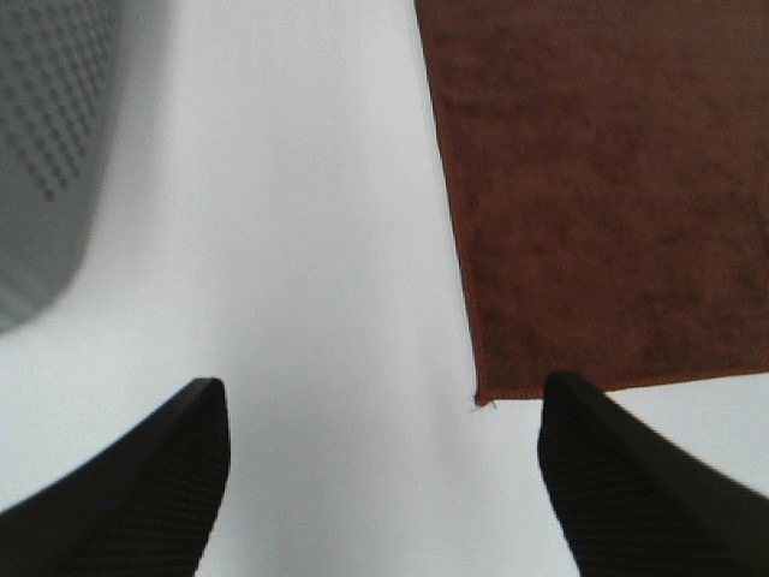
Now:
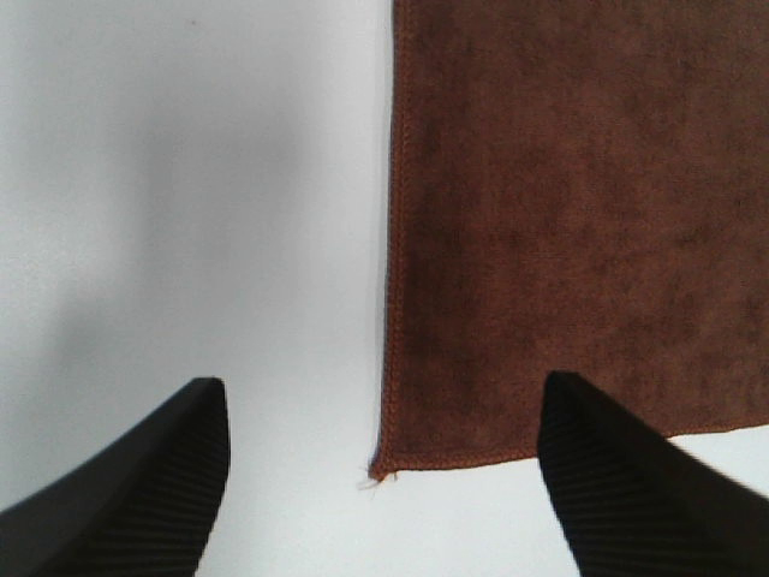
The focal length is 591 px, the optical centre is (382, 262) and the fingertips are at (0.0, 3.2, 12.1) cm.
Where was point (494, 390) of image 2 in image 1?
[551, 345]
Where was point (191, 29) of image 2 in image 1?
[337, 171]
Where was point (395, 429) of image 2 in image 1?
[487, 370]
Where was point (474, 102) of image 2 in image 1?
[494, 180]
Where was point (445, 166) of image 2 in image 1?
[484, 214]
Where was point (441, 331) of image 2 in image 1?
[504, 307]
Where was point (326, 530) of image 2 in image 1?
[452, 441]
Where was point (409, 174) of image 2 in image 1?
[462, 221]
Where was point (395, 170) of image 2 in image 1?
[454, 220]
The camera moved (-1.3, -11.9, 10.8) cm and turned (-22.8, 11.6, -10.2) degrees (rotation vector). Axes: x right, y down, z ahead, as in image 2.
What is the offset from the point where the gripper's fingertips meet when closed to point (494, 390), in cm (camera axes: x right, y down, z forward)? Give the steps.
In image 1: (551, 345)
Lens distortion: small
With the camera's turn undone = (551, 345) rotated by (22.8, -11.6, 10.2) degrees = (432, 125)
Parallax in y = 125 - 390 = -265 px
Pixels from centre = 125 - 262 = -137 px
Depth = (focal length * move down - pixels from centre * move ahead) / parallax = (591 * (-11.9) - (-137) * 10.8) / (-265) = (-7032.9 - (-1479.6)) / (-265) = -5553.3 / (-265) = 21.0 cm
Right of the camera = (x - centre x) * depth / focal length = (494 - 382) * 21.0 / 591 = 4.0 cm
Down from the camera = (y - centre y) * depth / focal length = (390 - 262) * 21.0 / 591 = 4.5 cm
Offset = (right, down, depth) - fingertips = (4.0, 4.5, 21.0) - (0.0, 3.2, 12.1) = (4.0, 1.3, 8.9) cm
Between the fingers? no
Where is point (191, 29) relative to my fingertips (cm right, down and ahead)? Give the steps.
In image 1: (337, 171)
Lens distortion: small
With the camera's turn undone = (337, 171) rotated by (22.8, -11.6, 10.2) degrees = (239, -130)
Parallax in y = -130 - 29 = -159 px
Pixels from centre = -130 - 262 = -392 px
Depth = (focal length * move down - pixels from centre * move ahead) / parallax = (591 * (-11.9) - (-392) * 10.8) / (-159) = (-7032.9 - (-4233.6)) / (-159) = -2799.3 / (-159) = 17.6 cm
Right of the camera = (x - centre x) * depth / focal length = (191 - 382) * 17.6 / 591 = -5.7 cm
Down from the camera = (y - centre y) * depth / focal length = (29 - 262) * 17.6 / 591 = -6.9 cm
Offset = (right, down, depth) - fingertips = (-5.7, -6.9, 17.6) - (0.0, 3.2, 12.1) = (-5.7, -10.1, 5.5) cm
Between the fingers? no
